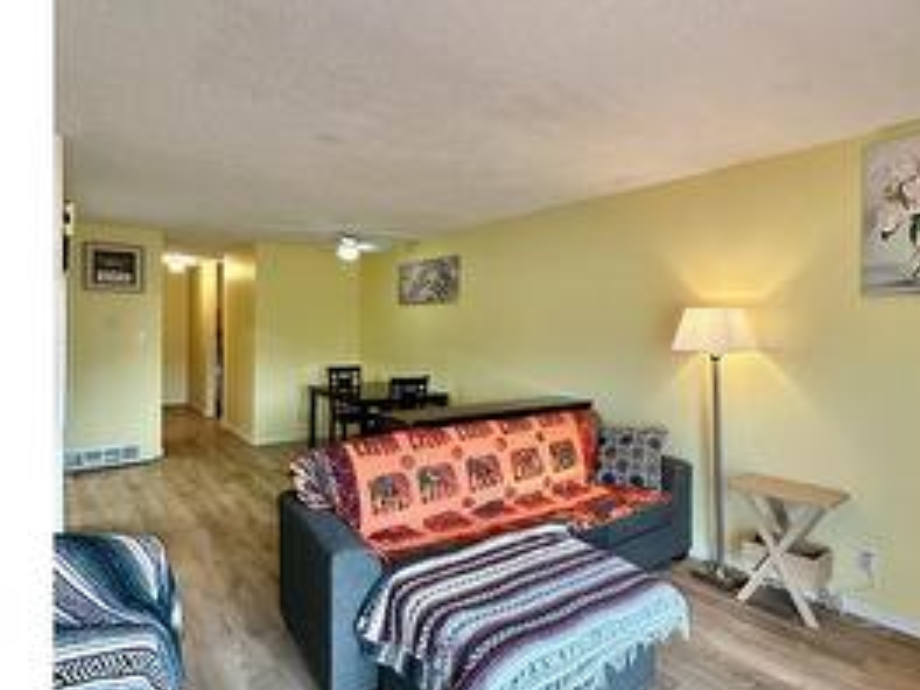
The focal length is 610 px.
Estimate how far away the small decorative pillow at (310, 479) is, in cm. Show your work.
Endpoints: (313, 448), (313, 508)
Real size ~ 24.5 cm
Apparent size = 508 - 448 = 60 px
Depth = focal length * real size / apparent size = 610 * 24.5 / 60 = 249.1 cm
